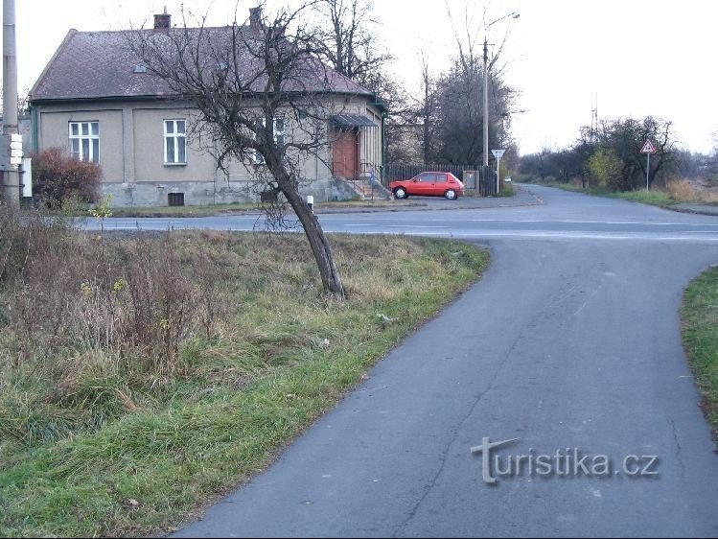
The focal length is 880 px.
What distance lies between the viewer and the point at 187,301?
10.0 metres

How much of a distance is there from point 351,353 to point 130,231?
438 inches

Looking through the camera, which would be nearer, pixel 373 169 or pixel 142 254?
pixel 142 254

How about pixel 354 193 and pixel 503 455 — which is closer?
pixel 503 455

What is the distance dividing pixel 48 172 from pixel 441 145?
111ft

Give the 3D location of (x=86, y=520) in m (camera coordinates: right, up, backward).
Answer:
(-1.72, -1.58, -5.52)

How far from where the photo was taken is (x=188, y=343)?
9.73 meters

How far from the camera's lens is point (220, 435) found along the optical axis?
7.11 metres

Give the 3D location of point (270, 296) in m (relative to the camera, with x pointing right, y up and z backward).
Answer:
(-1.44, -0.44, -14.26)

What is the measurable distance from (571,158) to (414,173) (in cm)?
3330

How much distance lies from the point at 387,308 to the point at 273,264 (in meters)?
4.95

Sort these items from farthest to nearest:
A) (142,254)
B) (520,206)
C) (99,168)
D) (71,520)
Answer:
(520,206) → (99,168) → (142,254) → (71,520)

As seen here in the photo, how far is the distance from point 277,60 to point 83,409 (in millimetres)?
6853

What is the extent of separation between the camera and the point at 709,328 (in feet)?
35.9

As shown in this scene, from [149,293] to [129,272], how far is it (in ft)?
3.12

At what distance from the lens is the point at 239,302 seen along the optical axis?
13827 millimetres

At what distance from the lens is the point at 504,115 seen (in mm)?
58474

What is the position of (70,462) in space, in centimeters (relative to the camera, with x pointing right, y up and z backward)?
(-223, -149, -676)

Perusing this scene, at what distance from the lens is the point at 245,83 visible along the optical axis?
552 inches

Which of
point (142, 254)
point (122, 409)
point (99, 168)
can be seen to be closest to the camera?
point (122, 409)

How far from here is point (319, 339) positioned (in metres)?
10.8

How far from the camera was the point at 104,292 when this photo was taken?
10569 millimetres

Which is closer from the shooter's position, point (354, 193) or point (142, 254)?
point (142, 254)
